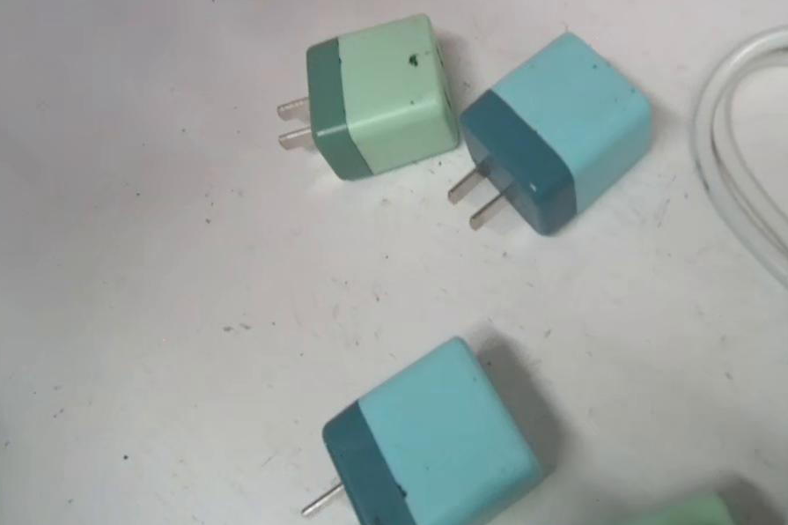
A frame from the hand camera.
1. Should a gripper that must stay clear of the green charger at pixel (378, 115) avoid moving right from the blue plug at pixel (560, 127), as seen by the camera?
No
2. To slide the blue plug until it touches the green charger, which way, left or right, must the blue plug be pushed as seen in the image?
Left
